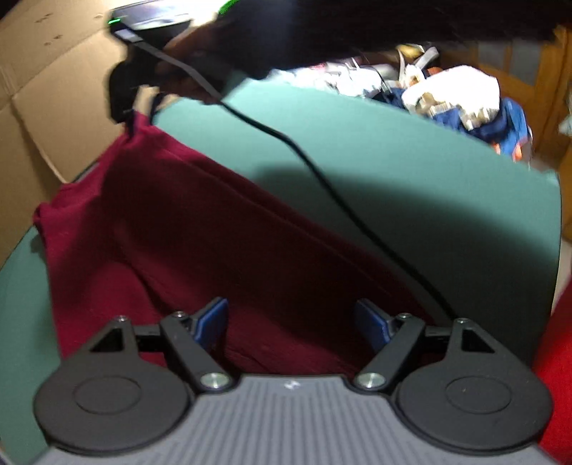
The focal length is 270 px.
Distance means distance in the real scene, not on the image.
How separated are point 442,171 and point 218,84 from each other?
0.731 feet

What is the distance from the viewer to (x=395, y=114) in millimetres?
300

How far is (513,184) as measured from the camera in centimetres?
20.4

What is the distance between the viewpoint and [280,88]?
0.399 meters

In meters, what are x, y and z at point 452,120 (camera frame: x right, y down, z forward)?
(0.281, -0.202, 0.376)

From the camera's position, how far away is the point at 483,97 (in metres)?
0.360

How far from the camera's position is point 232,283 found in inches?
6.89

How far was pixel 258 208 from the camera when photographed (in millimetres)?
209

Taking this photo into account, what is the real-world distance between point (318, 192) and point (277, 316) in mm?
119

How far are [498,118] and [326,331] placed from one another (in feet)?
1.707

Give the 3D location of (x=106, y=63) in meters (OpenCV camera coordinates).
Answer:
(-0.353, -0.330, 0.337)

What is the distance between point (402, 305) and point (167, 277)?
16.5 cm

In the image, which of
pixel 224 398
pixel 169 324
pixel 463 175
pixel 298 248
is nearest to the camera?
pixel 224 398

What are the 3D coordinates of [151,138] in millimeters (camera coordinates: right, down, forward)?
(-196, -136, 320)

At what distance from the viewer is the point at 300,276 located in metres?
0.174

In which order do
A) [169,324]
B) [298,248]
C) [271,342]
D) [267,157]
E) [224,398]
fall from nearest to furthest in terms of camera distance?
[224,398] → [169,324] → [271,342] → [298,248] → [267,157]

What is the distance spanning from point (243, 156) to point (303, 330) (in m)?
0.206

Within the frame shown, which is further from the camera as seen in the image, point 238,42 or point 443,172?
point 443,172

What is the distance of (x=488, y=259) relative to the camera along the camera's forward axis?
0.167 metres

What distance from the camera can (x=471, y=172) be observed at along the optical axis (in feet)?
0.729

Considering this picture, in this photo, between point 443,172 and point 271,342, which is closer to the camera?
point 271,342

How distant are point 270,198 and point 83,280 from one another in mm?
198
